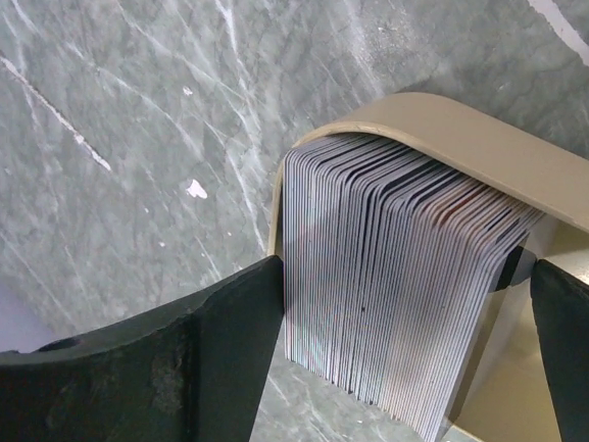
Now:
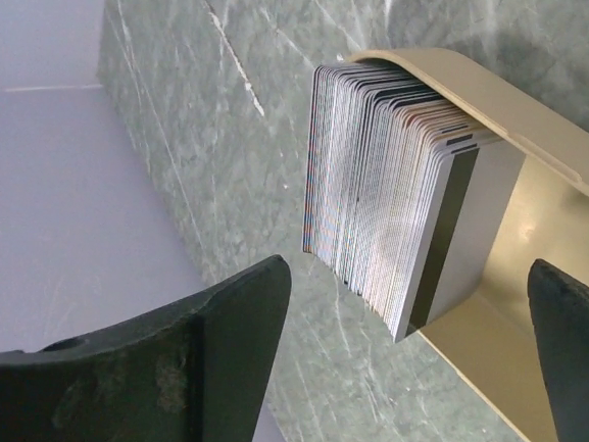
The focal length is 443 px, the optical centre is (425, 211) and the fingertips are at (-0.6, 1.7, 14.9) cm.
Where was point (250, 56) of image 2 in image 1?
[71, 103]
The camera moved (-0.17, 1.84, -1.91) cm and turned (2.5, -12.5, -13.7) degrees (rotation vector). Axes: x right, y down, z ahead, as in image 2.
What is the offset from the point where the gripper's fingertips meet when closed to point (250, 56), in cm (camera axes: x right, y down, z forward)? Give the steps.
In image 1: (71, 103)
Lens distortion: small
Without the rotation = (71, 103) rotated by (-2.5, 12.5, 13.7) degrees = (237, 76)
Parallax in y = 76 - 56 = 20 px
Pixels from centre = 76 - 211 = -135 px
Depth = (focal length * move down - pixels from centre * move ahead) / parallax = (443 * 1.84 - (-135) * (-1.91)) / 20 = (815.12 - 257.85) / 20 = 557.27 / 20 = 27.9 cm
Right of the camera = (x - centre x) * depth / focal length = (250 - 425) * 27.9 / 443 = -11.0 cm
Down from the camera = (y - centre y) * depth / focal length = (56 - 211) * 27.9 / 443 = -9.8 cm
From the fingertips = (right, down, depth) - fingertips = (-11.0, -9.8, 27.9) - (-0.6, 1.7, 14.9) = (-10.4, -11.5, 13.0) cm
Between the fingers? no
